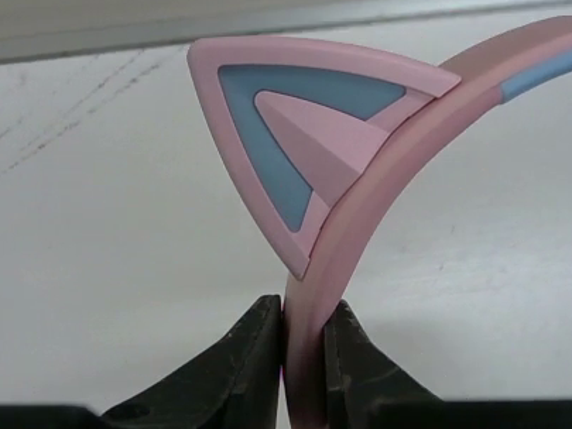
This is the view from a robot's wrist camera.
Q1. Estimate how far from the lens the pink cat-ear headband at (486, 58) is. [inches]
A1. 4.4 in.

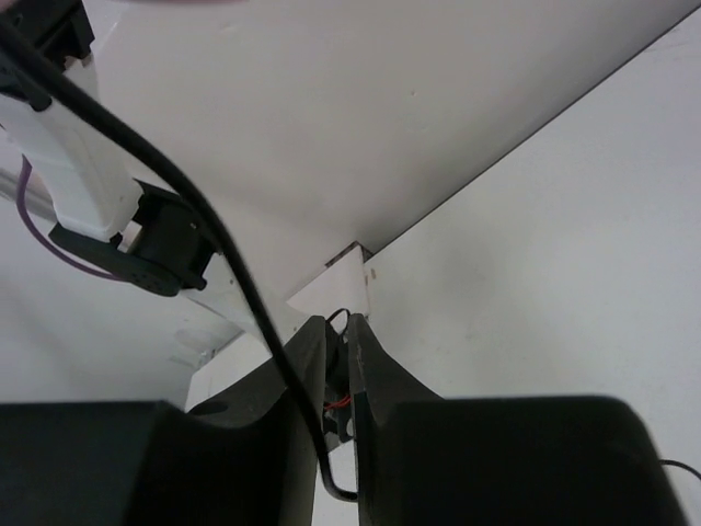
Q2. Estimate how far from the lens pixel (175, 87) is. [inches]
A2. 26.3 in.

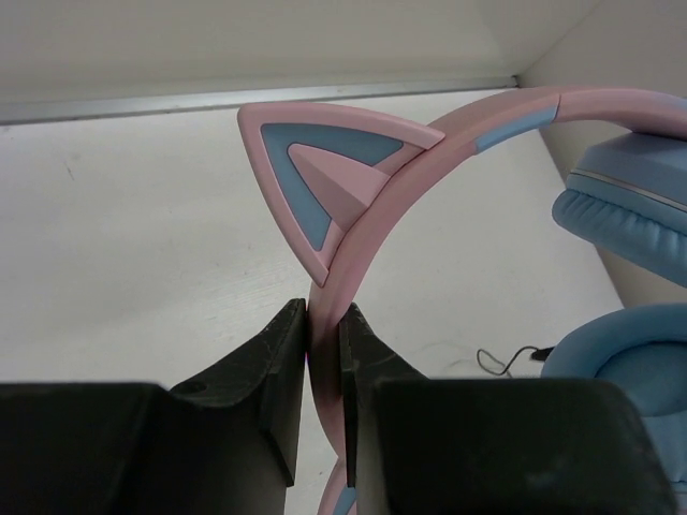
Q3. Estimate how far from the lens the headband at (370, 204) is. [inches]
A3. 4.6 in.

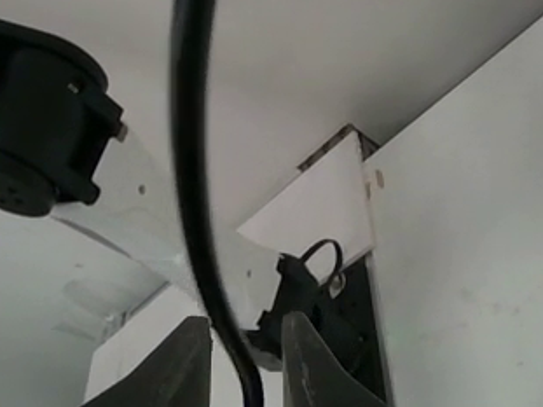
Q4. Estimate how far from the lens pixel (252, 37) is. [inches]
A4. 30.2 in.

